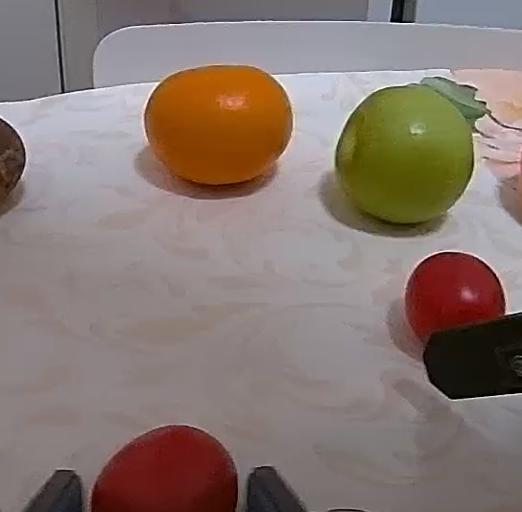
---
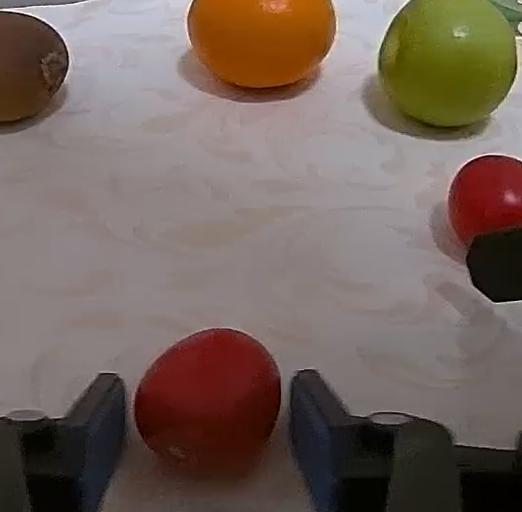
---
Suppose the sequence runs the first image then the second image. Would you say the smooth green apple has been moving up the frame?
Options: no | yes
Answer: yes
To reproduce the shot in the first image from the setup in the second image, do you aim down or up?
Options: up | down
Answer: up
